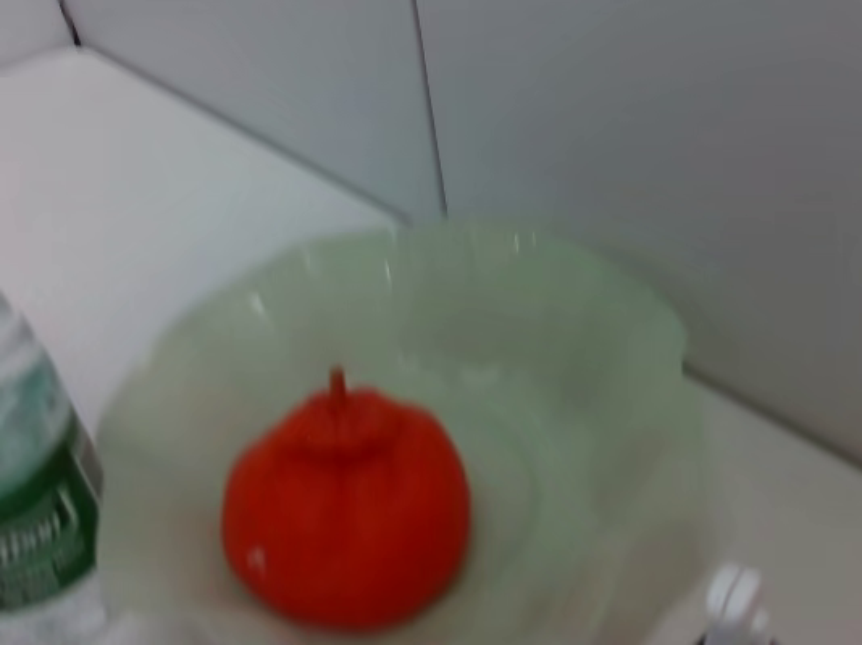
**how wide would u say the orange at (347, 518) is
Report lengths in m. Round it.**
0.08

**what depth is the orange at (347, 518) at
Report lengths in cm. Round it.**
33

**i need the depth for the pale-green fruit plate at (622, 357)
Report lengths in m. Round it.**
0.40

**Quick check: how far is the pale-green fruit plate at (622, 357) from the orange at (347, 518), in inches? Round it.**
5

